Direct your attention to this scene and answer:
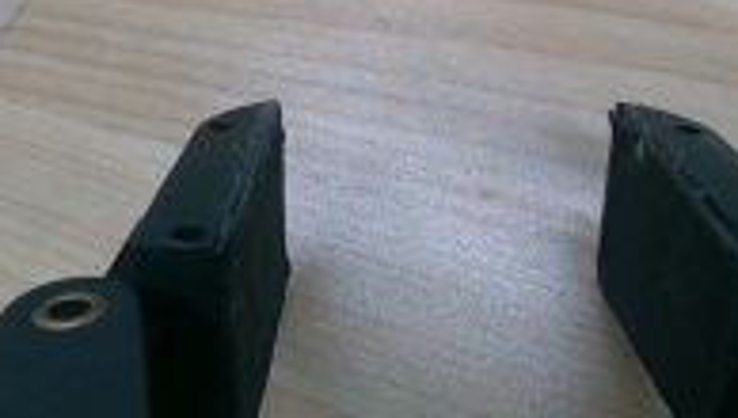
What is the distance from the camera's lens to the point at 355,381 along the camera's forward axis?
0.107m

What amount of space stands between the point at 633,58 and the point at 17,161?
0.310 feet

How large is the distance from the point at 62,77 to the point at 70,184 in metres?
0.020

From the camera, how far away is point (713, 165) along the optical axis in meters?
0.076

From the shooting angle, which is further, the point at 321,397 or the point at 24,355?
the point at 321,397

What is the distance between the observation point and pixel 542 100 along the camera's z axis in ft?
0.401

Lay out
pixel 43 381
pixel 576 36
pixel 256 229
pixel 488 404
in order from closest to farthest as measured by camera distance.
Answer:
pixel 43 381, pixel 256 229, pixel 488 404, pixel 576 36

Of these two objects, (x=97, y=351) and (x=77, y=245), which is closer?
(x=97, y=351)

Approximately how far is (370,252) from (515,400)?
27 millimetres

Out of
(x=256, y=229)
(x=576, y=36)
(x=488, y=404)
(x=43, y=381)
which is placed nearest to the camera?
(x=43, y=381)

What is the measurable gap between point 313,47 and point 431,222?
0.035 meters

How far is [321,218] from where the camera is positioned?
0.117 meters

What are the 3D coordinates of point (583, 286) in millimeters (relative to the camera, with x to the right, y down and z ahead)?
(28, 10, 110)

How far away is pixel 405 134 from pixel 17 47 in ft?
0.216

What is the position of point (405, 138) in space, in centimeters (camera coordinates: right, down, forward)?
(0.5, -1.0, 12.1)

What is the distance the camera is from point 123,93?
129mm

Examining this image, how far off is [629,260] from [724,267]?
0.068 feet

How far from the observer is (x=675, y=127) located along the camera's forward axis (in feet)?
0.276

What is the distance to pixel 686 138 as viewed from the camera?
0.082m

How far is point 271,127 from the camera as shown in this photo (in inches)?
3.69

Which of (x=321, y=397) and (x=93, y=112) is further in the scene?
(x=93, y=112)

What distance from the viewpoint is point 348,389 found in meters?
0.107

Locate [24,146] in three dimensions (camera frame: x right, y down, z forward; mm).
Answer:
(-52, -10, 126)
